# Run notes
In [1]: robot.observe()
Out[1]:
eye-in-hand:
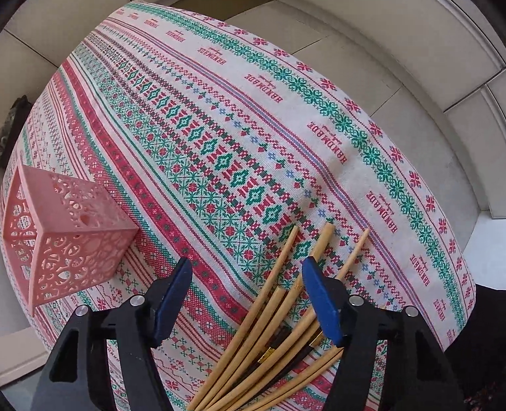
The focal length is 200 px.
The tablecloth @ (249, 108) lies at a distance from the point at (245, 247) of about 0.107 meters.
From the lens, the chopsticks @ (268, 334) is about 0.133 meters away.
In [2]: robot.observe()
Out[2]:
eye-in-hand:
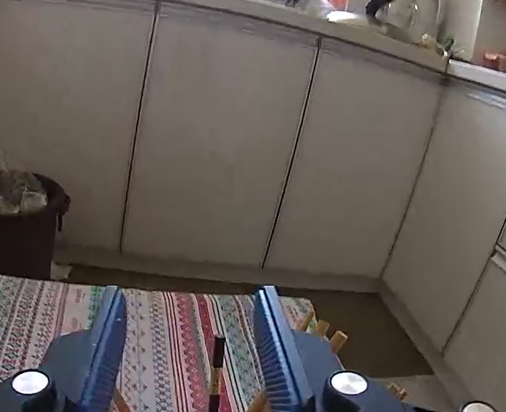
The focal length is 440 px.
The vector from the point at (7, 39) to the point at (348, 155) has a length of 0.902 meters.
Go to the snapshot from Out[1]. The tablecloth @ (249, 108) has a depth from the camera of 0.152 meters.
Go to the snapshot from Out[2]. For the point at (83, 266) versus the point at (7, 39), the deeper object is the point at (83, 266).
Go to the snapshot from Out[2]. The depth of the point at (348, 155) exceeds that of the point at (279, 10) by 0.197 meters.
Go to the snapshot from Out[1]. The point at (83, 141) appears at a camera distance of 0.163 meters.
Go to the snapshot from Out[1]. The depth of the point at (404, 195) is 0.136 meters.
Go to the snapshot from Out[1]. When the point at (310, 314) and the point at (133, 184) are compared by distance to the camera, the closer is the point at (310, 314).
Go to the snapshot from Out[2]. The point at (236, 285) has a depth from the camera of 1.245 meters.
